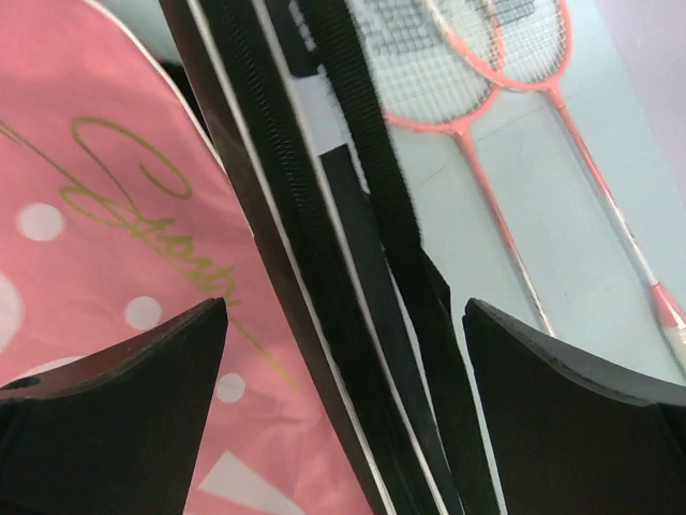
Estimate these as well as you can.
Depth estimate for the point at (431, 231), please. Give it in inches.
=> 12.5 inches
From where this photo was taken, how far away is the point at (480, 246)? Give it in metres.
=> 0.335 metres
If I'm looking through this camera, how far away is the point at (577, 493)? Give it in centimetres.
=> 7.8 centimetres
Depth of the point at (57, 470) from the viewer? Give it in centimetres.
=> 6.4 centimetres
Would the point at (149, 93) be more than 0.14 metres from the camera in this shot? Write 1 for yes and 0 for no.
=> 1
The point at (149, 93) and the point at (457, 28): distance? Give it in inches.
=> 10.3 inches
